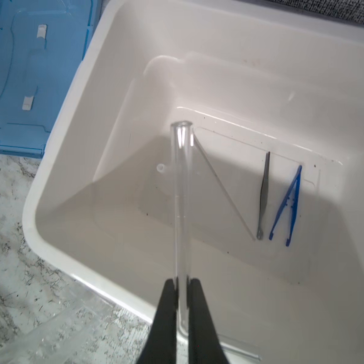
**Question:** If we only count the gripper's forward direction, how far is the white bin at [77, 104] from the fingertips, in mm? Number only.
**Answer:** 122

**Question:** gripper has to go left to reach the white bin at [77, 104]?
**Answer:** yes

